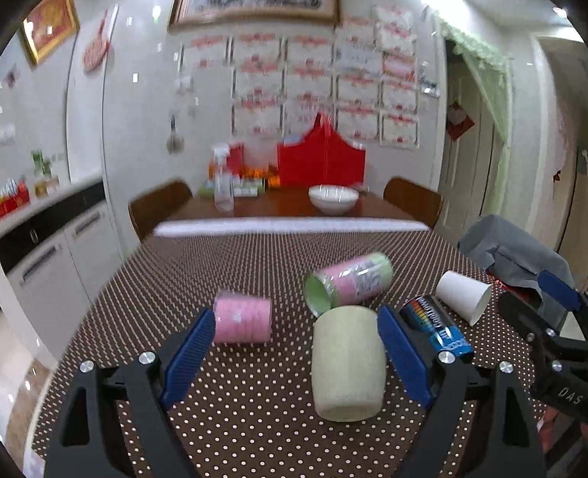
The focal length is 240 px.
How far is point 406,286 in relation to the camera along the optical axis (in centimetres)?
39.4

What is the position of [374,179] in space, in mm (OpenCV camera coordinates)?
(478, -360, 1320)

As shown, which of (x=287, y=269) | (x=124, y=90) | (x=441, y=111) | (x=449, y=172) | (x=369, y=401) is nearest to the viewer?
(x=369, y=401)

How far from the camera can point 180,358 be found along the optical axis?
7.4 centimetres

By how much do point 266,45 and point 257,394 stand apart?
1401 millimetres

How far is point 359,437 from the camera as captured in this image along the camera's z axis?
16.2 centimetres

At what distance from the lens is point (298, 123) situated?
1.143 metres

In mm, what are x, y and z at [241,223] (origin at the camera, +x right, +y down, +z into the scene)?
(-146, -43, 652)

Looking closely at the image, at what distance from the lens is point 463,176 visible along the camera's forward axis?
1.825 metres

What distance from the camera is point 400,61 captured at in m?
1.017

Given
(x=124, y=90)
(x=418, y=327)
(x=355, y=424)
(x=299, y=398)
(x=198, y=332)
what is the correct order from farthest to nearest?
(x=124, y=90) → (x=418, y=327) → (x=299, y=398) → (x=355, y=424) → (x=198, y=332)

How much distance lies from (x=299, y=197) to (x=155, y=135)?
2.945ft

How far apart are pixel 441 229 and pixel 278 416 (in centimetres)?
260.7

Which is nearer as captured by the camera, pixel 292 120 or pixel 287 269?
pixel 287 269

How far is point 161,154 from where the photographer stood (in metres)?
1.099

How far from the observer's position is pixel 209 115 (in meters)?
1.061

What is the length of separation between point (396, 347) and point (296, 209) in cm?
70.7

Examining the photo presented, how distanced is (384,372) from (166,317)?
1.002 ft

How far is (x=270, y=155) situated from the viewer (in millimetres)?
1195

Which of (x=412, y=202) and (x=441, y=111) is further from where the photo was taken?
(x=441, y=111)

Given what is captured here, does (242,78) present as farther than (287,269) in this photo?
Yes

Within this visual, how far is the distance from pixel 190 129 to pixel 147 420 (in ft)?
4.320

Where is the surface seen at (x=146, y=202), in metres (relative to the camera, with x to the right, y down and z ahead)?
(-0.511, -0.131, 0.693)
